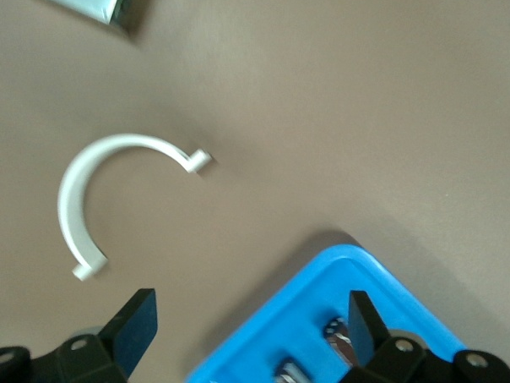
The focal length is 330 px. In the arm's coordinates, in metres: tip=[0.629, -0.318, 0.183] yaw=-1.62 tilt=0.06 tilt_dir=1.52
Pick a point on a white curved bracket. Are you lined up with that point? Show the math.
White curved bracket: at (90, 259)
Going straight down, the gripper lands at: (274, 225)
Error right in the picture ≈ -0.204 m
Error up in the picture ≈ -0.035 m
Picture right, in the arm's axes = (cos(yaw), sin(yaw)) = (cos(-1.62), sin(-1.62)) = (-0.049, -0.999)
Picture up, in the arm's axes = (-sin(yaw), cos(yaw)) = (0.999, -0.049)
Move = error right * picture right + error up * picture up = -0.204 * (-0.049, -0.999) + (-0.035) * (0.999, -0.049) = (-0.025, 0.206) m
New position = tip + move = (0.629, -0.318) + (-0.025, 0.206) = (0.604, -0.112) m
Length of the move = sqrt((-0.025)^2 + 0.206^2) = 0.208 m
Lined up (within 0.02 m)? 0.208 >= 0.02, so no
